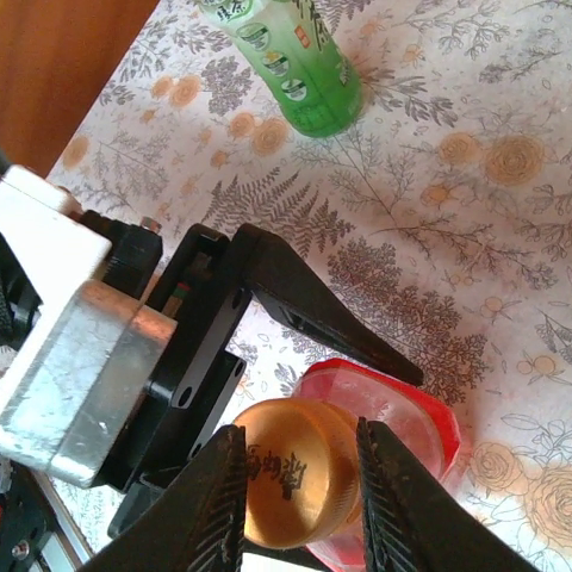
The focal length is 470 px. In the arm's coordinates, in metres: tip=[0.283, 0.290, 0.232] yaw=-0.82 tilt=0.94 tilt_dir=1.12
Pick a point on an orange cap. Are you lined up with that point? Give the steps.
Orange cap: pixel (292, 477)
Where the gripper would land if lowered vertically: (303, 445)
Gap right in the picture ≈ -0.001 m
Gap up in the picture ≈ -0.006 m
Picture right, in the arm's axes = (cos(yaw), sin(yaw)) = (cos(-0.82), sin(-0.82)) = (0.682, -0.731)
Picture up, in the arm's axes = (-sin(yaw), cos(yaw)) = (0.731, 0.682)
Move = gap right · picture right + gap up · picture up = -0.001 · (0.682, -0.731) + (-0.006) · (0.731, 0.682) = (-0.005, -0.003) m
New position = tip + move = (0.283, 0.290) + (-0.005, -0.003) = (0.278, 0.287) m
Distance to move = √((-0.005)² + (-0.003)²) = 0.006 m
Lined up (within 0.02 m)? 0.006 < 0.02, so yes
